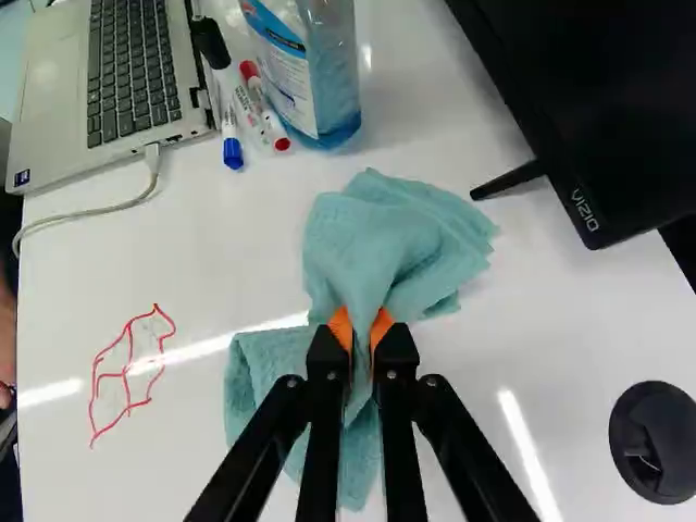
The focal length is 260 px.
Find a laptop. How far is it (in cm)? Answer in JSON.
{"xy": [114, 78], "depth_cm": 28.4}
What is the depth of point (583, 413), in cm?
19.8
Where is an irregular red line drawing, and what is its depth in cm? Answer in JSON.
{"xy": [126, 332], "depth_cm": 22.4}
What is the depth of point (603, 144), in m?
0.16
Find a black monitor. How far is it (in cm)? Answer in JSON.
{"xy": [593, 76], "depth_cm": 15.7}
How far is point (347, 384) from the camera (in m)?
0.13
